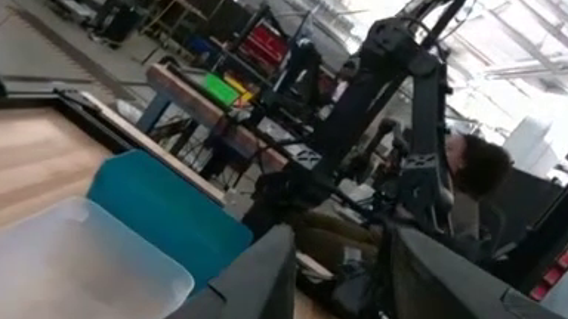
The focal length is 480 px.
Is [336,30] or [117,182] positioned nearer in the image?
[117,182]

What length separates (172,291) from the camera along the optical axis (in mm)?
424

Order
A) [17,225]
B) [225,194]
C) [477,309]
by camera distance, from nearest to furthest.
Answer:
[477,309] → [17,225] → [225,194]

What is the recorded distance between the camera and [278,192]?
2.435ft

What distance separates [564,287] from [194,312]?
3.198m

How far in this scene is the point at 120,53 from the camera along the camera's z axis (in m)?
5.691

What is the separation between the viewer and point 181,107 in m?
1.787

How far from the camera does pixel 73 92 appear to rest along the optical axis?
794 millimetres

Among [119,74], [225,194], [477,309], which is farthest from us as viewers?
[119,74]

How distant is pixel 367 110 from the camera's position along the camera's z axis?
733mm

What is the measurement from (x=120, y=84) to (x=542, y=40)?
4.108 m

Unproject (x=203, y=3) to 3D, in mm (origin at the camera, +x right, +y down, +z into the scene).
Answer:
(-889, -1732, 5382)

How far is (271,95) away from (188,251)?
1.455 m

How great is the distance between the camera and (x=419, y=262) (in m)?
0.084

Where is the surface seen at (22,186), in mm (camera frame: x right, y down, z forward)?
(-267, 28, 500)

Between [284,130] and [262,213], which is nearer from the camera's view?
[262,213]

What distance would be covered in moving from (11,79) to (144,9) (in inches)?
102.01

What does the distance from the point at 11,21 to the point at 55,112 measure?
164.83 inches

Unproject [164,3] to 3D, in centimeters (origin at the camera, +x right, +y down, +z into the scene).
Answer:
(-132.4, -174.3, 543.1)

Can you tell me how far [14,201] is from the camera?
0.471 metres

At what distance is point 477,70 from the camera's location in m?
5.030

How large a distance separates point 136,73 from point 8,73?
2.288 m

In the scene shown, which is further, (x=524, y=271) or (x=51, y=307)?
(x=524, y=271)
